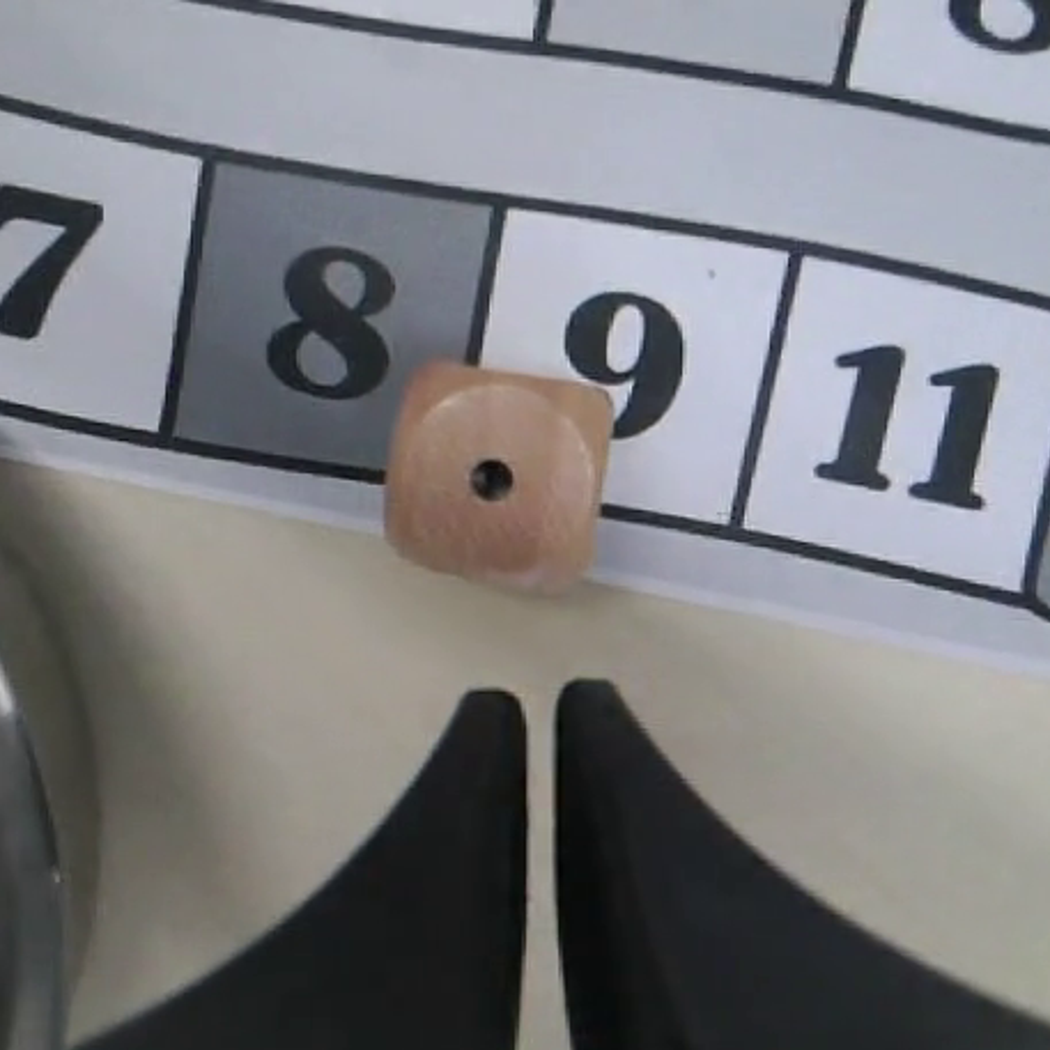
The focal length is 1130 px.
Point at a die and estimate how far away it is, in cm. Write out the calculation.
Location: (499, 453)
Endpoints: (390, 460), (601, 495)
Size in the image = sqrt((601 - 390)**2 + (495 - 460)**2) = 214 px
True size ~ 2.9 cm
Distance = focal length * true size / size in the image = 1130 * 2.9 / 214 = 15.3 cm
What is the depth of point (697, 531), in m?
0.181
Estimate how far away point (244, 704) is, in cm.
18.6
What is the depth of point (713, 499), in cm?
18.1
